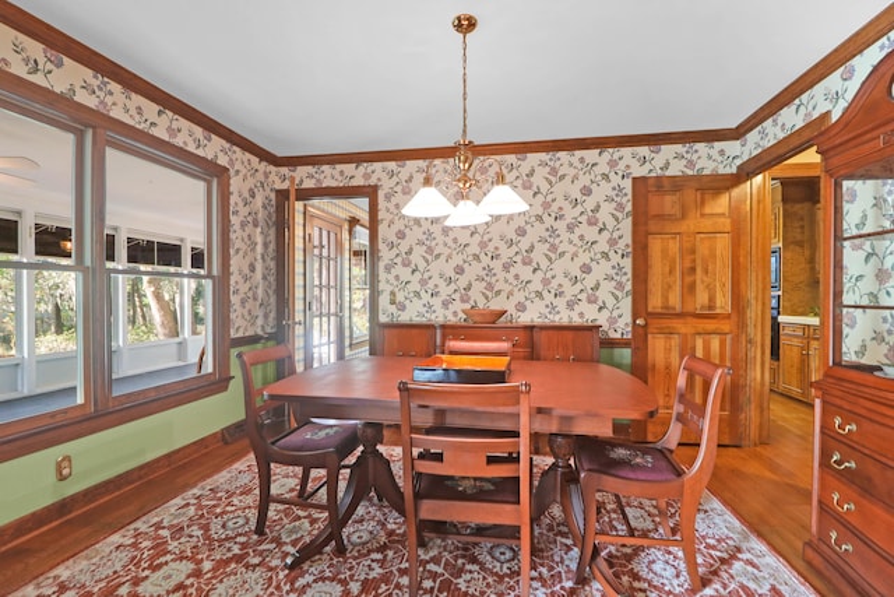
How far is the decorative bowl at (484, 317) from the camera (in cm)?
329.7
